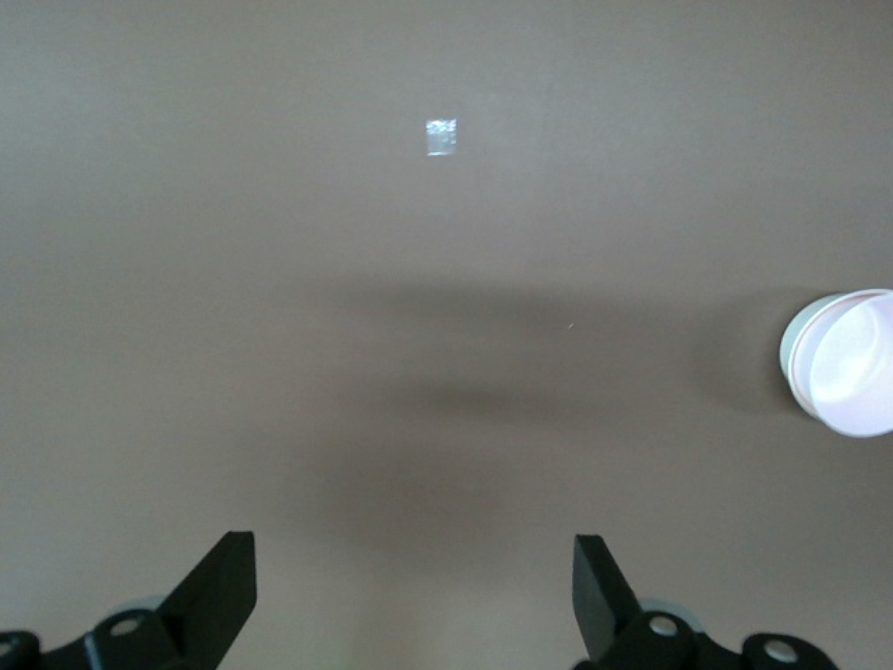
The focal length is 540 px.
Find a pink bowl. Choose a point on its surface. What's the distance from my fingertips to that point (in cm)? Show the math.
Where the fingertips would meet: at (416, 545), depth ≈ 16.4 cm
Pink bowl: at (854, 367), depth ≈ 49.8 cm
Ahead = object depth - fingertip depth = 49.8 - 16.4 = 33.4 cm
Right of the fingertips ≈ 38.5 cm
Down from the fingertips ≈ -3.7 cm
Straight-line distance = √(ahead² + right² + down²) = √(33.4² + 38.5² + (-3.7)²) = 51.1 cm
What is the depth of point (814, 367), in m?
0.490
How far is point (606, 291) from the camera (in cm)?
50.4
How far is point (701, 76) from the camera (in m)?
0.441
